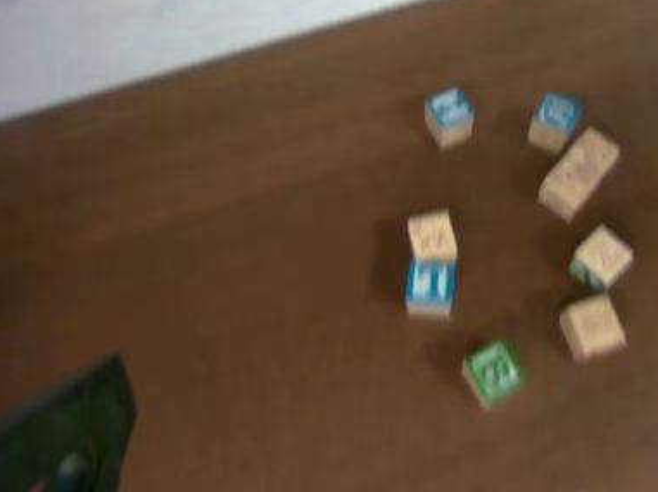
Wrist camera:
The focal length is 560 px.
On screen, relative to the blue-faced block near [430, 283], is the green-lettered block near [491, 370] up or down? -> Down.
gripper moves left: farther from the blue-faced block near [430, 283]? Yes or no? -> Yes.
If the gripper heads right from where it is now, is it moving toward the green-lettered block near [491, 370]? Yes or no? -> Yes.
